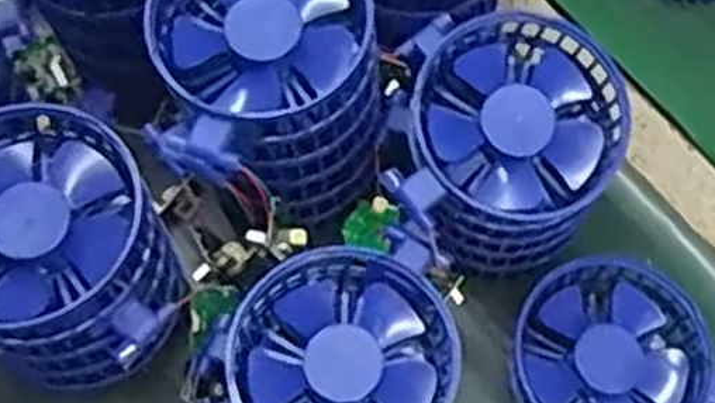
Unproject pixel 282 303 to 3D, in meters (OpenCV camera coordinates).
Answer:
(-0.030, 0.041, 0.413)

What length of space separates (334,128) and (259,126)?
3.8 centimetres

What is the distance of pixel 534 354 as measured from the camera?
457 mm

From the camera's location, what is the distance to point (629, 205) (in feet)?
1.702

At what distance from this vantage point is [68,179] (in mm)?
410

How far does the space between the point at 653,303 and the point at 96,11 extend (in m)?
0.292

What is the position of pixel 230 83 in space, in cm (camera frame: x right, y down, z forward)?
(-5.2, -4.9, 41.7)

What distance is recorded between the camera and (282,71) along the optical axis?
16.25 inches

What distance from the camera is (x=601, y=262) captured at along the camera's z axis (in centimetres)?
46.4

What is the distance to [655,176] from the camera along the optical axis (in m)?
0.529

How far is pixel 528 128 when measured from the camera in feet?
1.367

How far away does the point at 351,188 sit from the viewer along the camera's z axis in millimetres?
484

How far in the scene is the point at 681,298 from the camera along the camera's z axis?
459mm

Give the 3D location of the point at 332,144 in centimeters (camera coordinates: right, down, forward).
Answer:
(-1.0, -2.5, 43.1)
